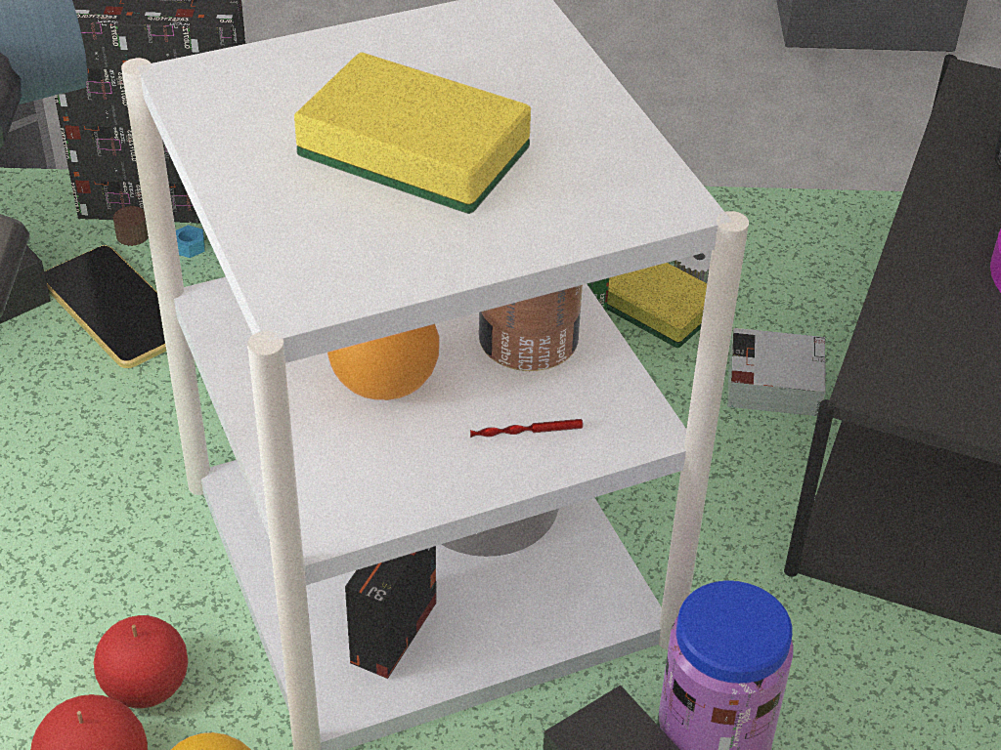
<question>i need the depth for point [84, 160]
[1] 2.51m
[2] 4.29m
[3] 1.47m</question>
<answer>[3] 1.47m</answer>
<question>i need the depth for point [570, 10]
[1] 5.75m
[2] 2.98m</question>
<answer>[2] 2.98m</answer>
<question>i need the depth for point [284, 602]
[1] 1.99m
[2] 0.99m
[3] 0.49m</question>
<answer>[2] 0.99m</answer>
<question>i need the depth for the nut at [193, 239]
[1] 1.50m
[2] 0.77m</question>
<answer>[1] 1.50m</answer>
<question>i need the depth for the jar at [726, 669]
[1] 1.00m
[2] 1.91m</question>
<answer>[1] 1.00m</answer>
